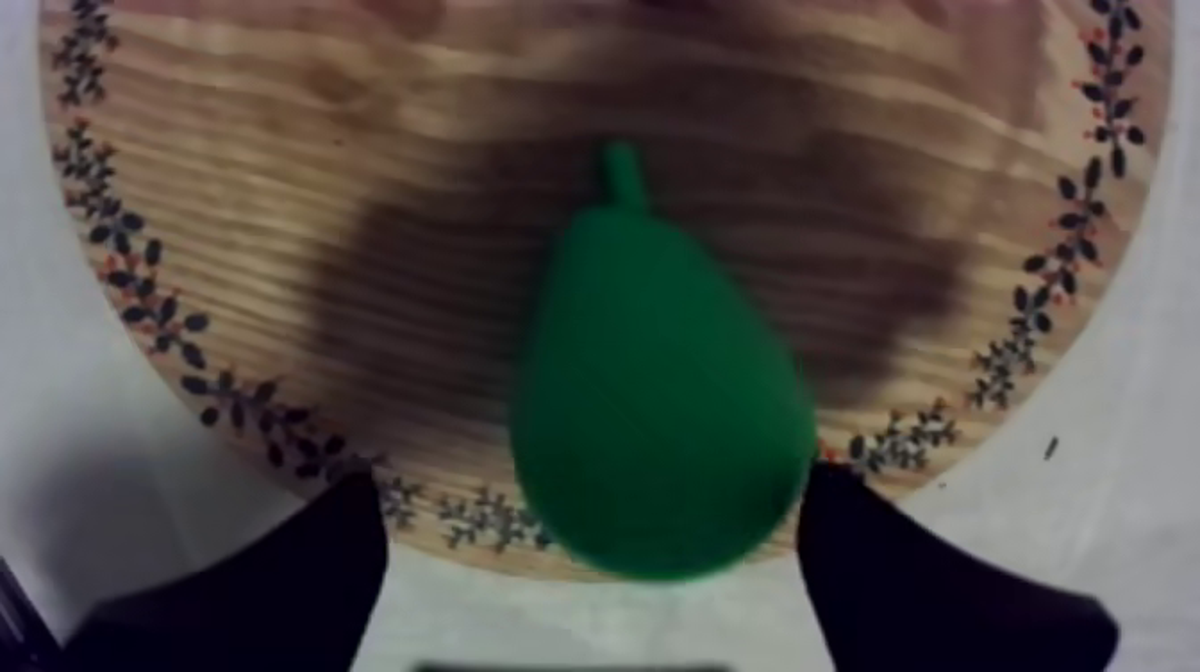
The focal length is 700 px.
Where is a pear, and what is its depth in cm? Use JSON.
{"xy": [652, 394], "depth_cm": 12.6}
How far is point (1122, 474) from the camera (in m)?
0.207
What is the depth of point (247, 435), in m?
0.170
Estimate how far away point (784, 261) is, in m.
0.165
